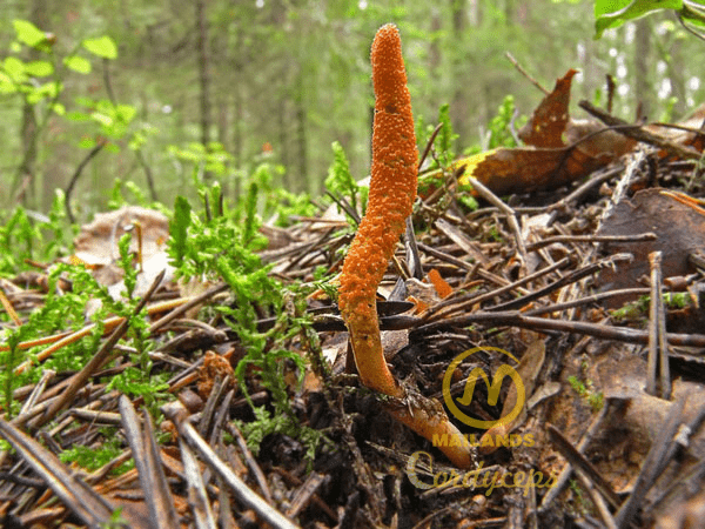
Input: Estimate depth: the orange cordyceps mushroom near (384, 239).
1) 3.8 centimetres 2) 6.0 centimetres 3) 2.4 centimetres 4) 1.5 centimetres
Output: 2
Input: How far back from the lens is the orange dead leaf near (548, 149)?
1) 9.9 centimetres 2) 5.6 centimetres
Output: 1
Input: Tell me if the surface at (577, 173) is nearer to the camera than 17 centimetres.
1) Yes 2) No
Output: 1
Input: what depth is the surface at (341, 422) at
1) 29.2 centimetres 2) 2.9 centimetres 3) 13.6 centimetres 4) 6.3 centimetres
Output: 4
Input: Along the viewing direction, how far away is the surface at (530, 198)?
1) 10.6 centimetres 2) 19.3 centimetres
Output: 1
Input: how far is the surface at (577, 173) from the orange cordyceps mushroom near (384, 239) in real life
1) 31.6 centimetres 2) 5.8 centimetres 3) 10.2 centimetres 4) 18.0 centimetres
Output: 2
